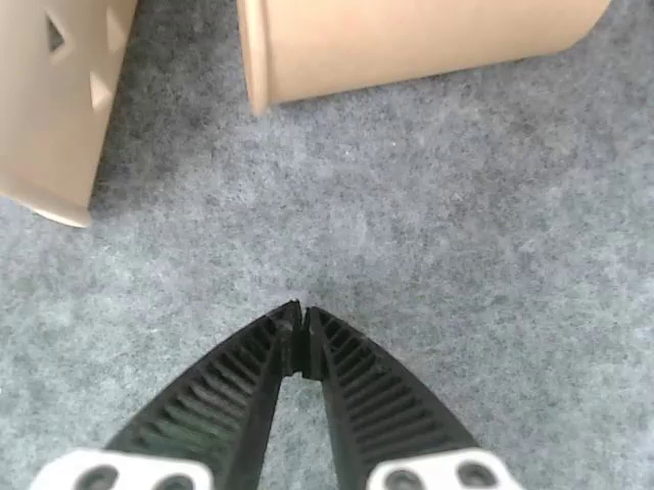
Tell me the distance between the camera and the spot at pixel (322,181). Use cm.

14.1 cm

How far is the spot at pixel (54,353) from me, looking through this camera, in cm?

13.2 cm

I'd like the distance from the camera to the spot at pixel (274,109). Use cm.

14.3 cm

